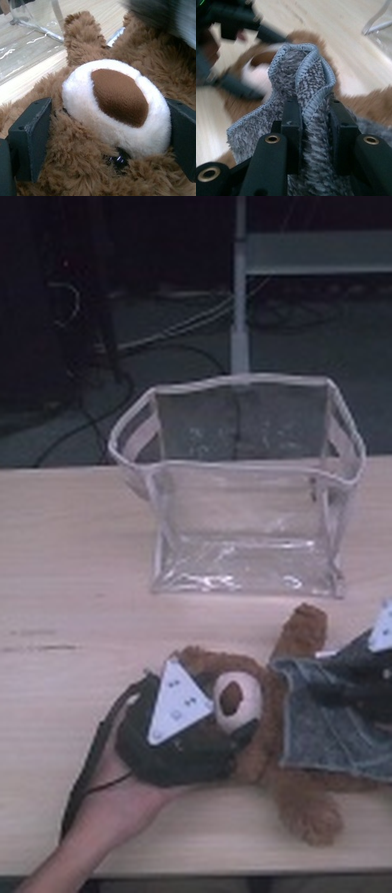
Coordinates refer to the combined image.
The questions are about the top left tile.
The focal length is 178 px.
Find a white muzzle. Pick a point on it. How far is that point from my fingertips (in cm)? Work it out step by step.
Where the fingertips would meet: at (104, 109), depth: about 11.4 cm
White muzzle: at (121, 101), depth: about 8.6 cm
Forward = object depth - fingertip depth = 8.6 - 11.4 = -2.8 cm
Right of the fingertips: about 0.6 cm
Down from the fingertips: about -0.6 cm
Total distance = sqrt(forward^2 + right^2 + down^2) = sqrt((-2.8)^2 + 0.6^2 + (-0.6)^2) = 2.9 cm
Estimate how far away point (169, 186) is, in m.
0.09
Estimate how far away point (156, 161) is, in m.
0.09
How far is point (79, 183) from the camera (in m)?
0.08
